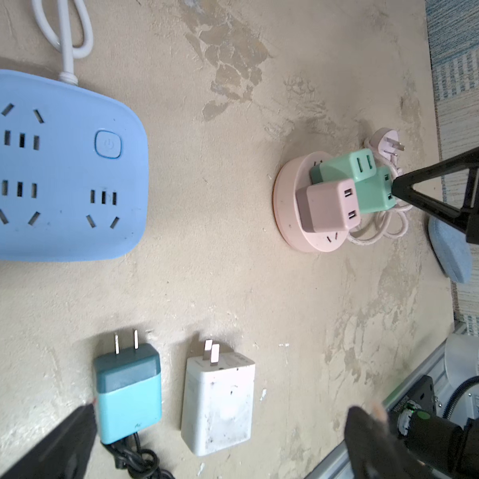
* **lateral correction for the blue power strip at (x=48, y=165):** left
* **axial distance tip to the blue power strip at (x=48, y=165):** 3 in
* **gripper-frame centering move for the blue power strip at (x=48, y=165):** left by 4 in, then up by 2 in
